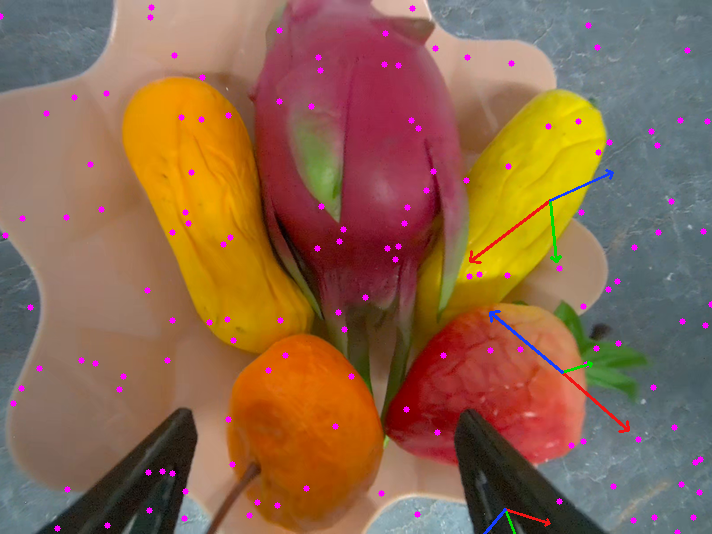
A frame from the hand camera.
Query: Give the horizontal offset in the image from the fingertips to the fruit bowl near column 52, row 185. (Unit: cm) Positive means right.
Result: -10.1
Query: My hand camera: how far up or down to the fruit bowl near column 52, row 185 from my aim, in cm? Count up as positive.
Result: 6.0
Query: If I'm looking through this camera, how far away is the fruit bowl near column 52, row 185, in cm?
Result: 11.2
